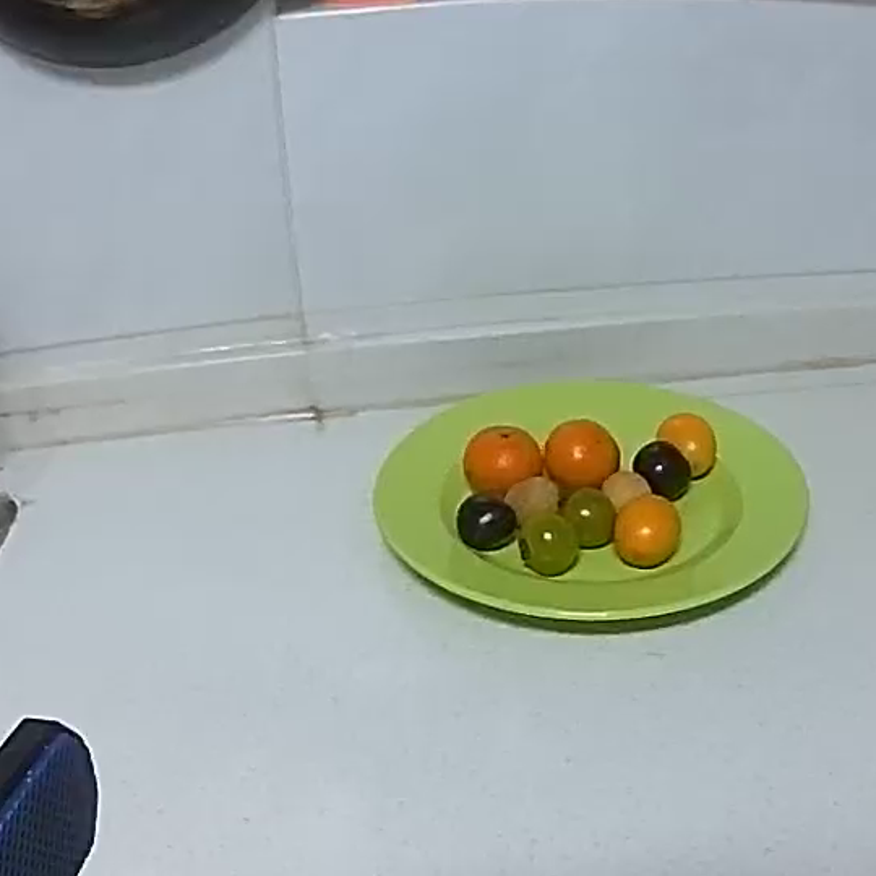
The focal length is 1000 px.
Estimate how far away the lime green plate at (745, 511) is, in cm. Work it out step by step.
Real span ≈ 21.0 cm
Edge pixels: (373, 504), (807, 504)
Span in pixels = 807 - 373 = 434 px
Distance from the camera = focal length · real span / span in pixels = 1000 · 21.0 / 434 = 48.4 cm
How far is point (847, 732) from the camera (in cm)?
36.0
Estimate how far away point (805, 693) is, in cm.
38.1
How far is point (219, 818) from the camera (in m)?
0.333
